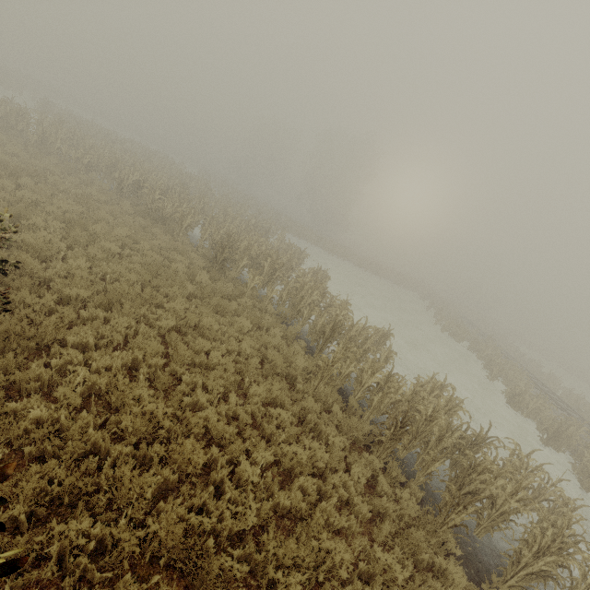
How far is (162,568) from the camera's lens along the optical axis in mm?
3840

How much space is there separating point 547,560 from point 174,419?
7.48m

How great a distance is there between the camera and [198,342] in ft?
26.3

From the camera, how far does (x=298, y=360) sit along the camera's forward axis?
30.2ft

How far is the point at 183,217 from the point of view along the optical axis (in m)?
14.6

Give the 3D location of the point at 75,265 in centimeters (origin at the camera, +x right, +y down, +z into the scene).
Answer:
(-612, -83, 821)

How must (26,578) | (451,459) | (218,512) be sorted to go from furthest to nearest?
(451,459)
(218,512)
(26,578)

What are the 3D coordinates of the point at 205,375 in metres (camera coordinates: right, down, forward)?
(-2.08, 1.87, 6.83)

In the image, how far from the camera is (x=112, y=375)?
547 centimetres

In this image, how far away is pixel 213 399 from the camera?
21.1 ft

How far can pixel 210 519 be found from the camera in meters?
4.25

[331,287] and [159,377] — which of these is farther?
[331,287]

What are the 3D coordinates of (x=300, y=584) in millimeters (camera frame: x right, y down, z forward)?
(69, 3923, 4004)

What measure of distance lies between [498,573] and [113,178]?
23.1m

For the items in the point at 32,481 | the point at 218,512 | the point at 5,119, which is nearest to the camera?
the point at 32,481

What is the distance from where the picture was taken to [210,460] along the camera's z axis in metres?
5.33

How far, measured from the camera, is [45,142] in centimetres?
1769

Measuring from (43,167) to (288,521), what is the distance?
1916 cm

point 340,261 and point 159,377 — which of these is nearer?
point 159,377

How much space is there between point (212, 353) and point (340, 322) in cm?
510

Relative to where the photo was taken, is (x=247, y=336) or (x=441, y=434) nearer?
(x=441, y=434)
